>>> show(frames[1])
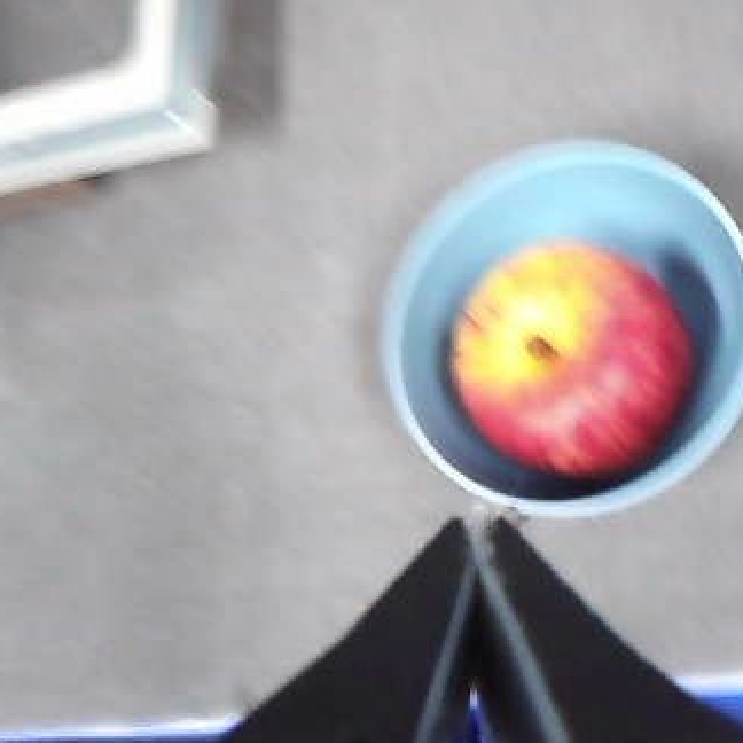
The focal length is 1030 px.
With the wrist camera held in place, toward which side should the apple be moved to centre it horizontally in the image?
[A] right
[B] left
[B]
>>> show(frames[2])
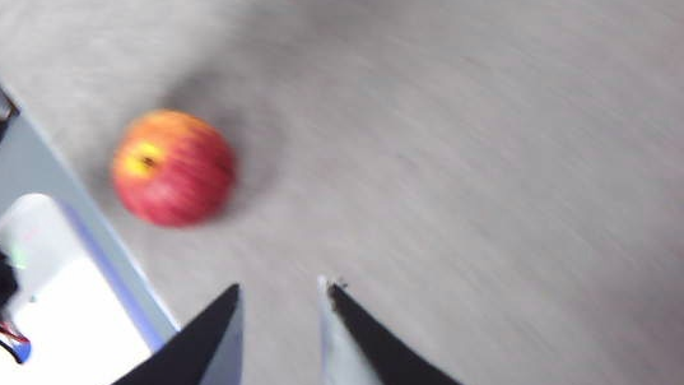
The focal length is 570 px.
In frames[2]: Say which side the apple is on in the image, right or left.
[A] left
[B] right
[A]
